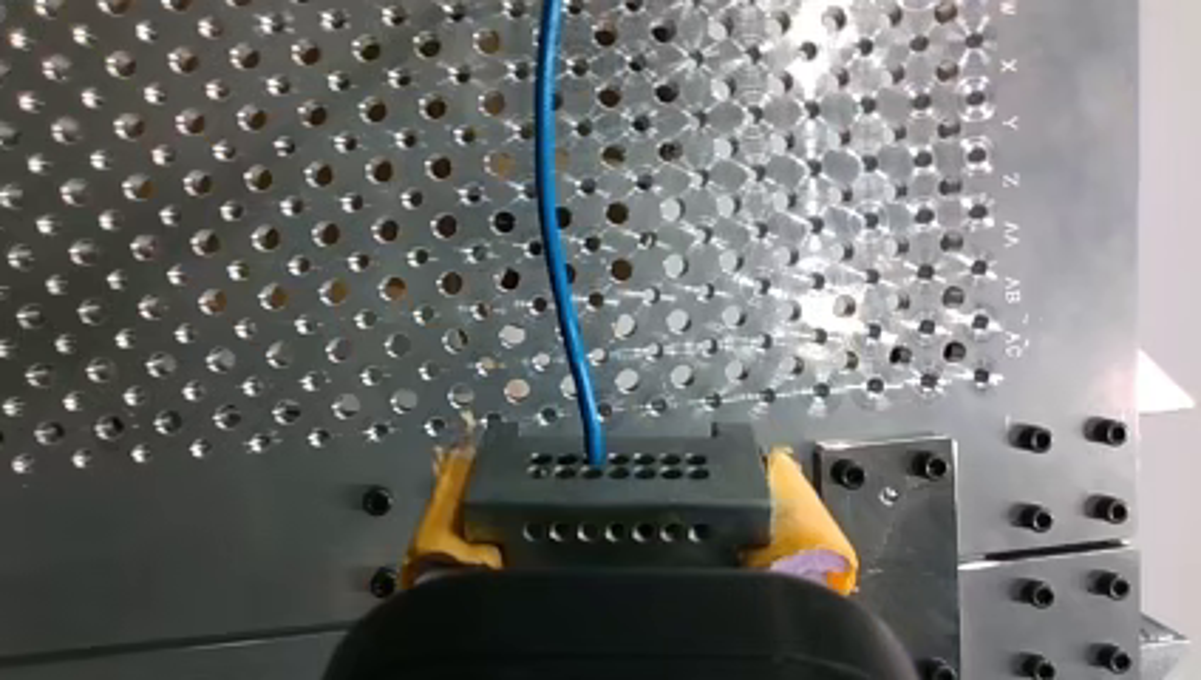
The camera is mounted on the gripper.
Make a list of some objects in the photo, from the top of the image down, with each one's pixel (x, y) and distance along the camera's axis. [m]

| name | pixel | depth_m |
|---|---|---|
| perforated metal plate | [264, 259] | 0.292 |
| black screw | [1106, 432] | 0.319 |
| black screw | [1029, 437] | 0.316 |
| black screw | [927, 466] | 0.307 |
| black screw | [851, 474] | 0.310 |
| black screw | [375, 500] | 0.302 |
| black screw | [1114, 511] | 0.325 |
| black screw | [1032, 517] | 0.319 |
| gray metal plate | [902, 525] | 0.315 |
| black screw | [383, 582] | 0.307 |
| black screw | [1111, 585] | 0.324 |
| black screw | [1038, 593] | 0.323 |
| gray metal plate | [998, 630] | 0.327 |

